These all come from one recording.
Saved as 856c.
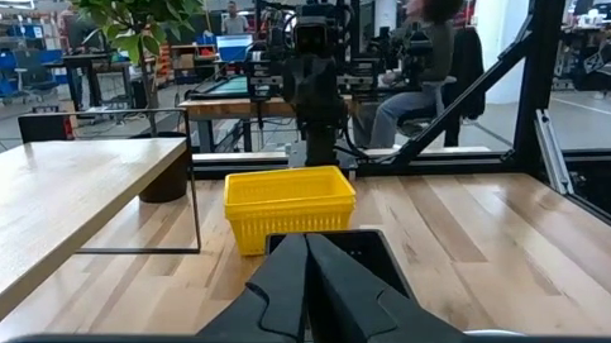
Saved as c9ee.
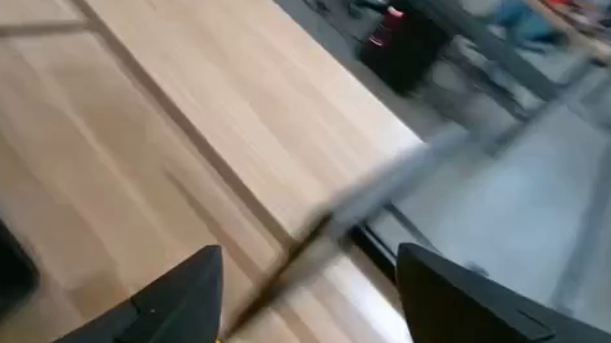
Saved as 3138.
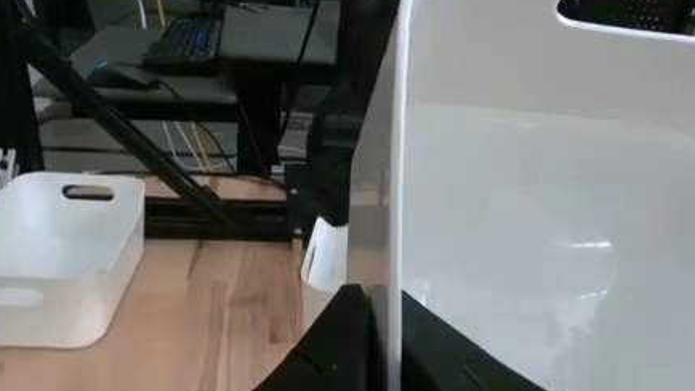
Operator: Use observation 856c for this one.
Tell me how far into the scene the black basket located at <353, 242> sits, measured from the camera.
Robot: Around 406 mm
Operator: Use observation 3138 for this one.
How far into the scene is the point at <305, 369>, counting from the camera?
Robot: Around 67 mm
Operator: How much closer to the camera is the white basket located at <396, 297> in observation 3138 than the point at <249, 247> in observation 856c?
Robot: 409 mm
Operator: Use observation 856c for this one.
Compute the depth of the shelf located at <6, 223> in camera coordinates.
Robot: Around 250 mm
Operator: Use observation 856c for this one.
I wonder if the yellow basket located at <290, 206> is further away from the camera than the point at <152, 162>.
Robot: Yes
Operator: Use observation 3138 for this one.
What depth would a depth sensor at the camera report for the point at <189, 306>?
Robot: Around 514 mm
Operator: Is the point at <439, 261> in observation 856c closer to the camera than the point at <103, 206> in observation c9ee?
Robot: No
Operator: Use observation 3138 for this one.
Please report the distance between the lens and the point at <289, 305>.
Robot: Around 535 mm
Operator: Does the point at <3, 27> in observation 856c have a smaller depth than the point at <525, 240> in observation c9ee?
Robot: No
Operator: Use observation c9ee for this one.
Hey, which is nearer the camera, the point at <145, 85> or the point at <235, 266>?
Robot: The point at <235, 266>
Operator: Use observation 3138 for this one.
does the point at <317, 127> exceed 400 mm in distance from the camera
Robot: Yes
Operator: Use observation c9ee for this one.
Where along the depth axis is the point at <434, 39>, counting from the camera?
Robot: Around 2453 mm
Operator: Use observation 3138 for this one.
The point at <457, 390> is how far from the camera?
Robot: Around 63 mm
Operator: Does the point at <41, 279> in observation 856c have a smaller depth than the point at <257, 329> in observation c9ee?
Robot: Yes
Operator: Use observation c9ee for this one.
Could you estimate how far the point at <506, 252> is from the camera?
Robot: Around 2047 mm
